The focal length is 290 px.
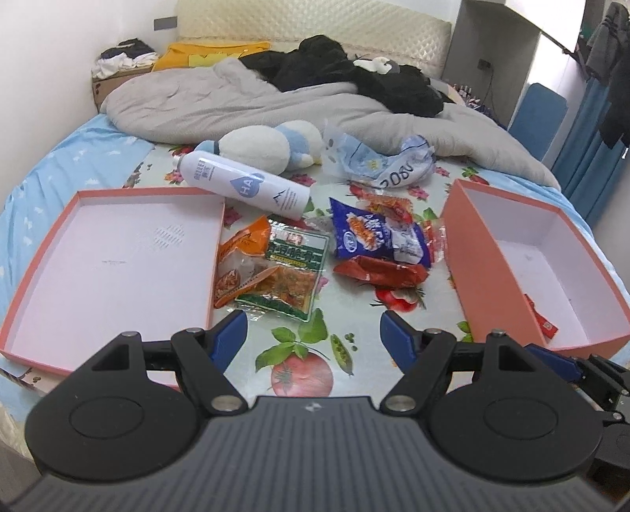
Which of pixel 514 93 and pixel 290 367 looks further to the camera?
pixel 514 93

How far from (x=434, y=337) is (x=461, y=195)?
0.403 meters

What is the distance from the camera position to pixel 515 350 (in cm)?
7.6

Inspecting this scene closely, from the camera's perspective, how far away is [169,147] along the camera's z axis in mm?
619

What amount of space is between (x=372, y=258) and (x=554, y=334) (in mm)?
341

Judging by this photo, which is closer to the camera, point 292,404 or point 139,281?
point 292,404

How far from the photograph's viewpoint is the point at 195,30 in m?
1.341

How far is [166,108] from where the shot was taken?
2.317 ft

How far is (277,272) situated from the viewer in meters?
0.387

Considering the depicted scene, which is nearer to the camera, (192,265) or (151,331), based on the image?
(151,331)

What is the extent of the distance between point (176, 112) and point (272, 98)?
0.267m

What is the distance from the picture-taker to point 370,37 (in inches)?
58.91

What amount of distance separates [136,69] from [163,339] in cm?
165.2

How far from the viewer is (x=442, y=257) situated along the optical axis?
0.470 metres

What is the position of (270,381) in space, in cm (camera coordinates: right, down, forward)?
(-4.7, 14.2, 28.8)

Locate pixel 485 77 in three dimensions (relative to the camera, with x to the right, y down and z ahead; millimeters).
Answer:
(1263, -1257, 1645)

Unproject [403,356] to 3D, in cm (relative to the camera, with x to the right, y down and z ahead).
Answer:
(3.6, 4.4, 11.0)

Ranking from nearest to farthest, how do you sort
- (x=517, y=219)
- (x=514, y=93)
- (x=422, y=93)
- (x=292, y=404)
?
1. (x=292, y=404)
2. (x=517, y=219)
3. (x=422, y=93)
4. (x=514, y=93)

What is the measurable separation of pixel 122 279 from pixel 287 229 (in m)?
0.252

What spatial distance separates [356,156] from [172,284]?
0.463 metres

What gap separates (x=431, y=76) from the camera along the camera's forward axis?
1678 mm

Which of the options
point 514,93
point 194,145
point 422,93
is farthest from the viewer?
point 514,93

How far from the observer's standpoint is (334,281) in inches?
16.00
